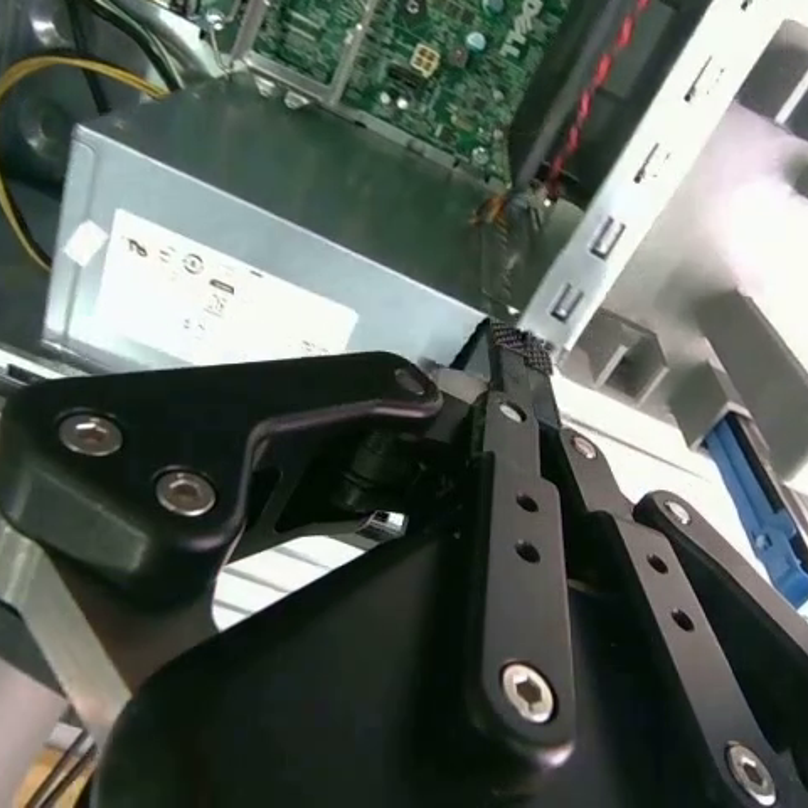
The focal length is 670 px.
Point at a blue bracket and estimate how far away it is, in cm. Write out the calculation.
Position in the image: (771, 529)
Endpoints: (743, 524), (781, 506)
Span in pixels = sqrt((781 - 743)^2 + (524 - 506)^2) = 42 px
True span: about 1.9 cm
Depth = focal length * true span / span in pixels = 670 * 1.9 / 42 = 30.3 cm
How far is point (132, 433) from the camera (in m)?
0.078
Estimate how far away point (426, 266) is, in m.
0.222
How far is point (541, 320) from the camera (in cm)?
19.9
